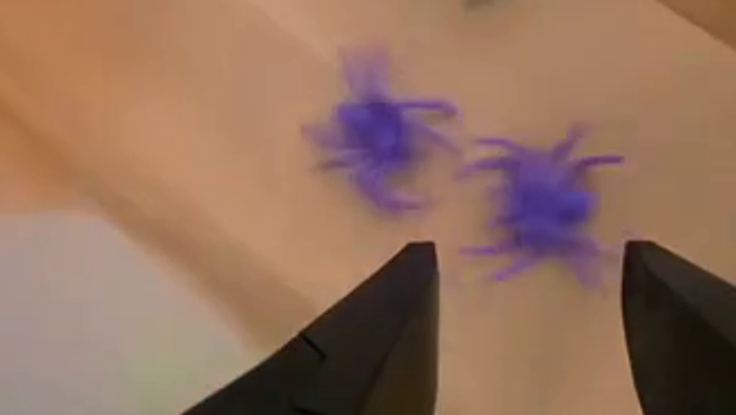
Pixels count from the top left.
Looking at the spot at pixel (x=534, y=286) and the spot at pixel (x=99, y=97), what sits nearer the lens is the spot at pixel (x=534, y=286).
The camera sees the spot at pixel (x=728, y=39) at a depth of 4.2 inches.
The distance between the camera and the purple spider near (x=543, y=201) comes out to 5.1 inches.
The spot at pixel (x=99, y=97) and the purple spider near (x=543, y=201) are 4.5 inches apart.
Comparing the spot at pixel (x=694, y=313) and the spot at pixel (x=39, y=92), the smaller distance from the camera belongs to the spot at pixel (x=694, y=313).
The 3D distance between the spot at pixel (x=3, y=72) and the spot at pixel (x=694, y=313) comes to 7.3 inches.
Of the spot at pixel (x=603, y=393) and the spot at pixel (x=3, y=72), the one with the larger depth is the spot at pixel (x=3, y=72).
